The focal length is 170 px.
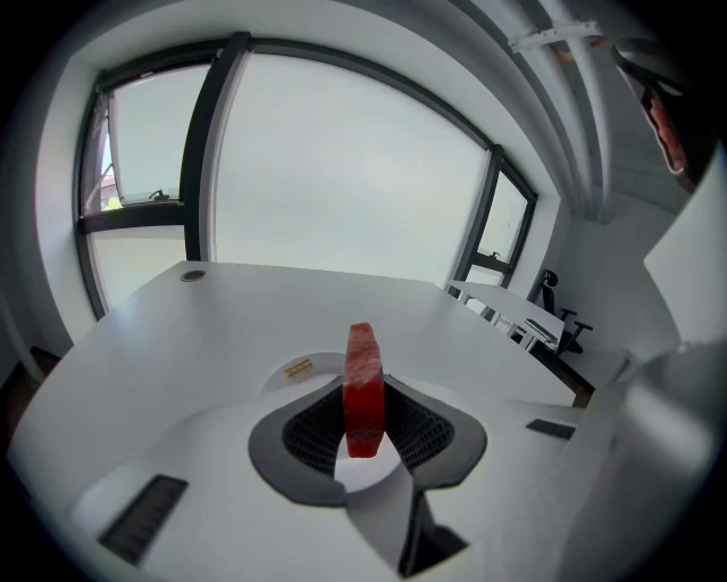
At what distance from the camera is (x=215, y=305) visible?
0.262m

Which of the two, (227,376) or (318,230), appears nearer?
(227,376)

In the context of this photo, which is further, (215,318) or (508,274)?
(508,274)

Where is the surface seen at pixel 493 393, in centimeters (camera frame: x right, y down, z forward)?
(21.5, 17.0, 22.1)

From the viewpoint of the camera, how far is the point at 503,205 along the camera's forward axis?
1.110m

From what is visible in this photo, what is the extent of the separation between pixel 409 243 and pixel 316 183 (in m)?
0.621

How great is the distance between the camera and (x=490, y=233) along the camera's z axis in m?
1.192

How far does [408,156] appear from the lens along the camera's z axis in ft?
2.492

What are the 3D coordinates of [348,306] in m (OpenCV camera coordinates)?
(-0.035, 0.031, 0.374)

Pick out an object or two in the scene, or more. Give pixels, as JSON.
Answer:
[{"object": "round white plate", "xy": [298, 368]}]

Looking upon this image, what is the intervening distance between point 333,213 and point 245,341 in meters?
0.723

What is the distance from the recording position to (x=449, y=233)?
3.554ft

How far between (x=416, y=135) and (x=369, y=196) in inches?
17.71

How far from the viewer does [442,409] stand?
6.3 cm

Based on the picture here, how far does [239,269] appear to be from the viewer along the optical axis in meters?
0.404

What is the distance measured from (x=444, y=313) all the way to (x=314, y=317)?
34.6 centimetres

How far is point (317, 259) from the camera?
2.810 ft

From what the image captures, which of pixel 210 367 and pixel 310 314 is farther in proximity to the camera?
pixel 310 314
